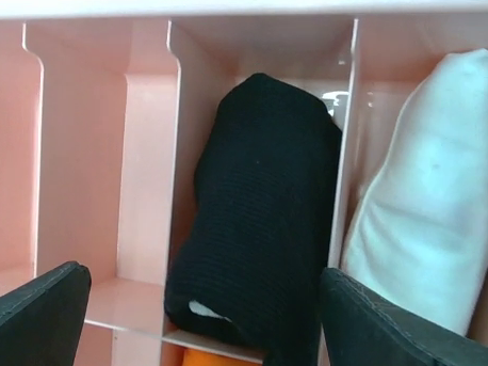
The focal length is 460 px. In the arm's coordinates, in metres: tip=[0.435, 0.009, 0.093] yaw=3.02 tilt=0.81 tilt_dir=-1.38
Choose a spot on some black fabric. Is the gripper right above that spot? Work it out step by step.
Black fabric: at (248, 261)
Going straight down, the gripper lands at: (205, 274)
Gap right in the image ≈ 0.013 m
Gap up in the image ≈ 0.004 m
Image right, in the arm's axes = (cos(yaw), sin(yaw)) = (cos(3.02), sin(3.02)) = (-0.993, 0.121)
Image up, in the arm's axes = (-sin(yaw), cos(yaw)) = (-0.121, -0.993)
Move = gap right · image right + gap up · image up = 0.013 · (-0.993, 0.121) + 0.004 · (-0.121, -0.993) = (-0.013, -0.002) m
Goal = tip + move = (0.435, 0.009) + (-0.013, -0.002) = (0.422, 0.007) m
Distance to move = √((-0.013)² + (-0.002)²) = 0.013 m
Lined up (within 0.02 m)? 0.013 < 0.02, so yes
